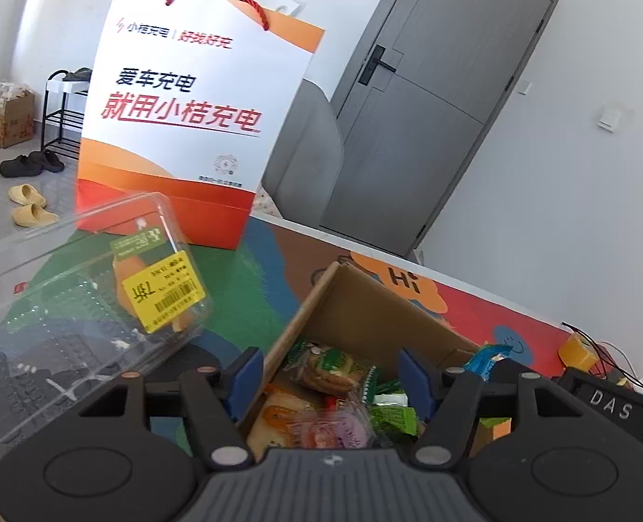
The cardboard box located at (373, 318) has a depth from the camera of 27.8 cm.
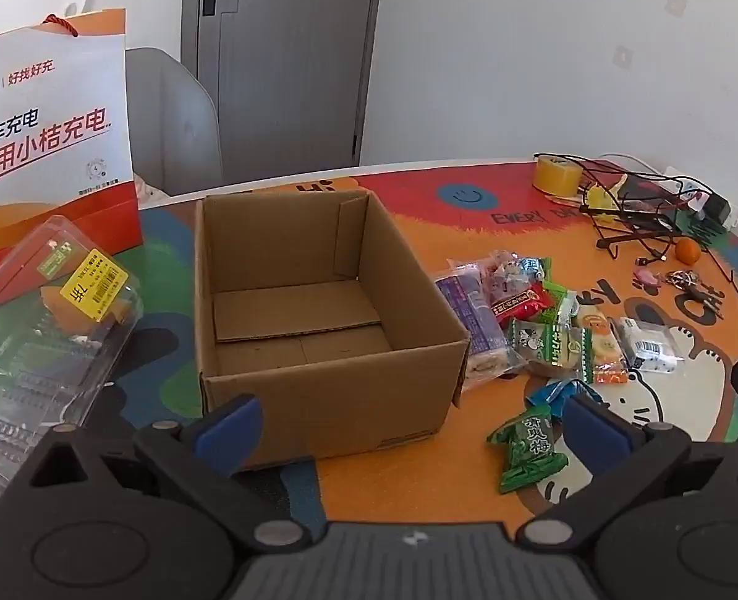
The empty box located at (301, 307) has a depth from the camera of 40.8 cm.
